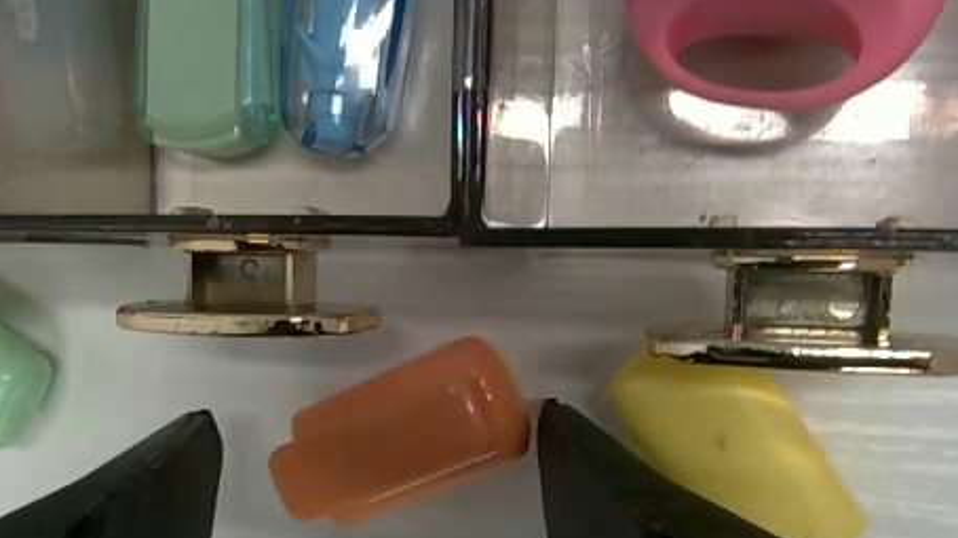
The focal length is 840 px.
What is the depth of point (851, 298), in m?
0.103
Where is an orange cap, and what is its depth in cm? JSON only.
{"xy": [433, 423], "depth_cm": 14.5}
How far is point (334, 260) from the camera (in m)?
0.164
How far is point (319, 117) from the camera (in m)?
0.147
